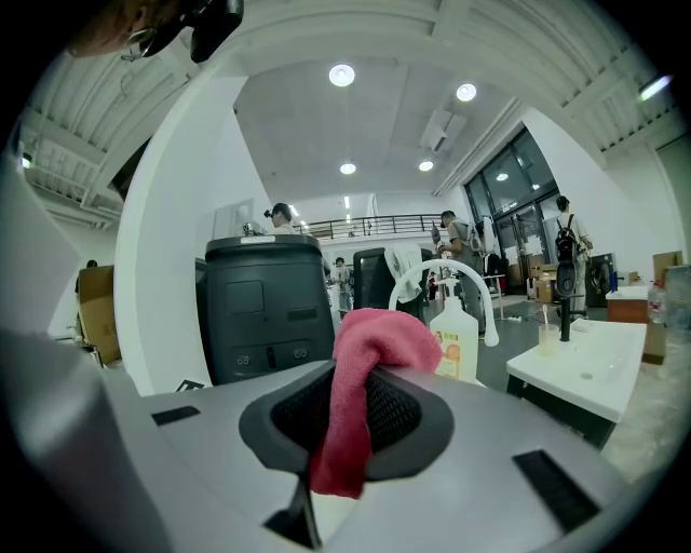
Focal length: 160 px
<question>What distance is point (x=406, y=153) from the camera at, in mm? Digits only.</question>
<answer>4533</answer>
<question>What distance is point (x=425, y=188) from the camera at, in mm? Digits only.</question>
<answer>5871</answer>
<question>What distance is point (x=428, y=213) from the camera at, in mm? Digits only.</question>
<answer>5825</answer>
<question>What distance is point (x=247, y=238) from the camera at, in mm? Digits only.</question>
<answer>534</answer>
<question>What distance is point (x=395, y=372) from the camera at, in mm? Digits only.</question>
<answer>81</answer>
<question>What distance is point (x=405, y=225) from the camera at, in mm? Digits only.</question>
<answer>5746</answer>
